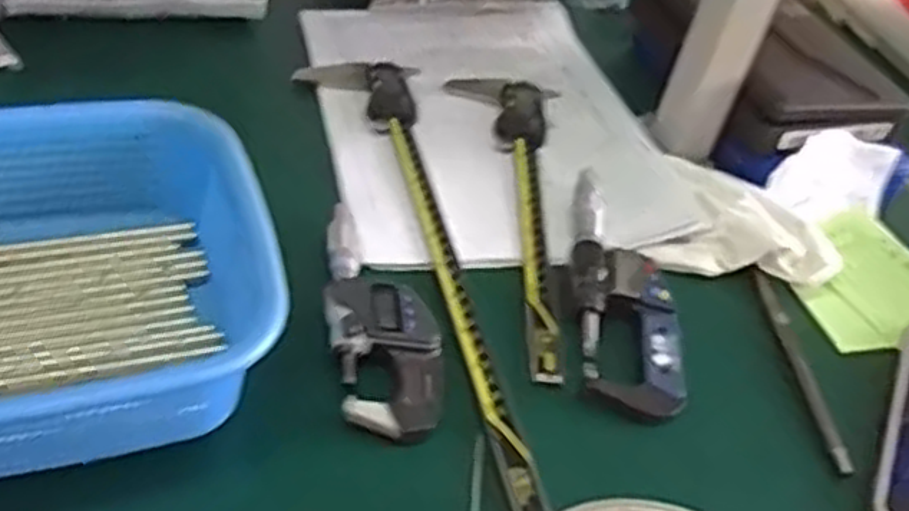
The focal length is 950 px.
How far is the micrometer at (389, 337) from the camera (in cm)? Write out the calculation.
Edges: (345, 204), (385, 438)
Physical size ≈ 12.8 cm
Apparent size = √((385 − 345)² + (438 − 204)²) = 237 px
Distance = focal length × physical size / apparent size = 950 × 12.8 / 237 = 51.3 cm
